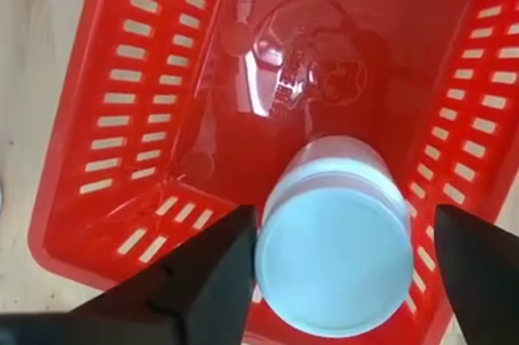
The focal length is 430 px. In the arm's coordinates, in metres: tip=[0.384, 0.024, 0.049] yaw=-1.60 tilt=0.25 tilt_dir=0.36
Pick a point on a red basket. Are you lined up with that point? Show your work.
Red basket: pixel (132, 104)
Where the gripper would land: (358, 226)
Gap right in the picture ≈ -0.070 m
Gap up in the picture ≈ 0.030 m
Picture right, in the arm's axes = (cos(yaw), sin(yaw)) = (cos(-1.60), sin(-1.60)) = (-0.029, -1.000)
Picture up, in the arm's axes = (-sin(yaw), cos(yaw)) = (1.000, -0.029)
Move = gap right × picture right + gap up × picture up = -0.070 × (-0.029, -1.000) + 0.030 × (1.000, -0.029) = (0.032, 0.069) m
Target = tip + move = (0.384, 0.024) + (0.032, 0.069) = (0.416, 0.093) m
Length of the move = √(0.032² + 0.069²) = 0.076 m
Lined up (within 0.02 m)? 0.076 ≥ 0.02, so no
